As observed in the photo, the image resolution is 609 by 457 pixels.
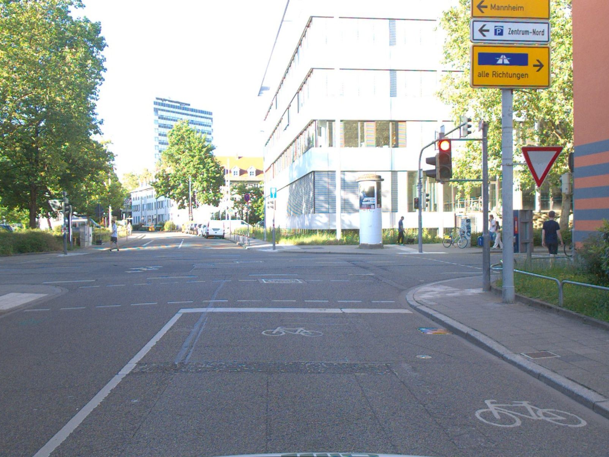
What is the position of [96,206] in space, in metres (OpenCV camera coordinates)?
(-18.86, -1.85, 55.52)

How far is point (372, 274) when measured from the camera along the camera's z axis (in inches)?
735

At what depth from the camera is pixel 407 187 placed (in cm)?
5683

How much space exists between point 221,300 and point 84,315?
2.74 m

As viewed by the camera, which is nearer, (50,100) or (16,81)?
(16,81)

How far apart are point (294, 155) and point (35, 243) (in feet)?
95.7

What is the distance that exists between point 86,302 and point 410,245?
90.4 ft

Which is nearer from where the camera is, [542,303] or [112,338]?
[112,338]

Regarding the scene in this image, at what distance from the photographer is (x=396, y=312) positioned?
11219 millimetres

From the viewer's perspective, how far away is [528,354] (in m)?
7.46

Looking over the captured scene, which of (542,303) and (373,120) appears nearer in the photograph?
(542,303)

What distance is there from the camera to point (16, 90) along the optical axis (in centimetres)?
2974

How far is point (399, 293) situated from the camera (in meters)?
14.3

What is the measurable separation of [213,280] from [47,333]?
7314mm

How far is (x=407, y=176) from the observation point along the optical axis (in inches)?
1896

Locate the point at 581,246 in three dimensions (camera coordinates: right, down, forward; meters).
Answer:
(5.36, 0.34, 11.94)

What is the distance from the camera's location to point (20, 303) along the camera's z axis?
13.3m

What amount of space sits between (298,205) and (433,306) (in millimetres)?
44557

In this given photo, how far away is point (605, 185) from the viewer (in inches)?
635

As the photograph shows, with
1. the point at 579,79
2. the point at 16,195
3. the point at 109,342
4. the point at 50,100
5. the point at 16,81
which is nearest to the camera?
the point at 109,342

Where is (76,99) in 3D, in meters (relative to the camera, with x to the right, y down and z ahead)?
(-11.93, -6.41, 31.94)

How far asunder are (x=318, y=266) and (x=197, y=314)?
11.2 metres

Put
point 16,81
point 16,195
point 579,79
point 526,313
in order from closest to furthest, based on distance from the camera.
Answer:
point 526,313, point 579,79, point 16,81, point 16,195
